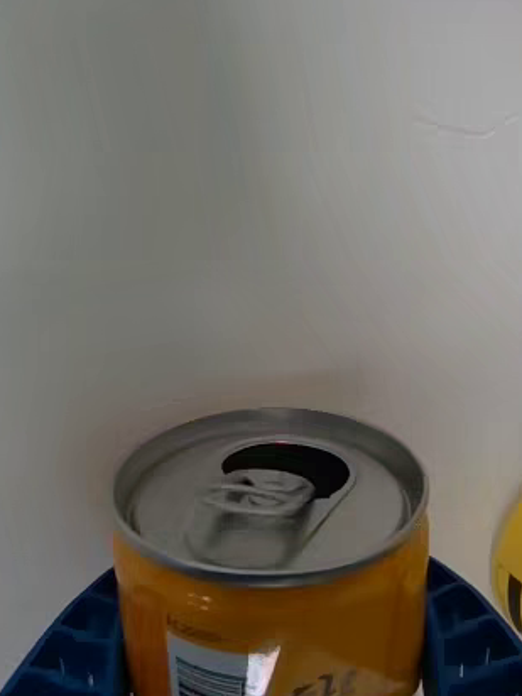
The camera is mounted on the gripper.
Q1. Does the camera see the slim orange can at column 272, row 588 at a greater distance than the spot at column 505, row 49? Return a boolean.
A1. false

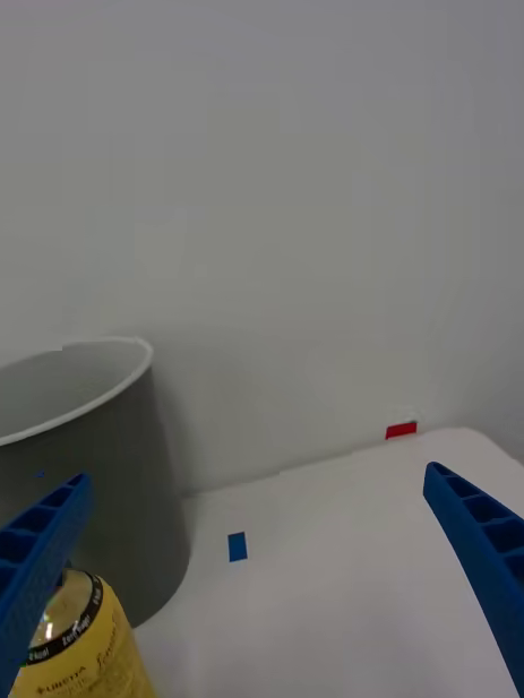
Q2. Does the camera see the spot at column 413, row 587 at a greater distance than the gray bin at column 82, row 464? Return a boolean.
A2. true

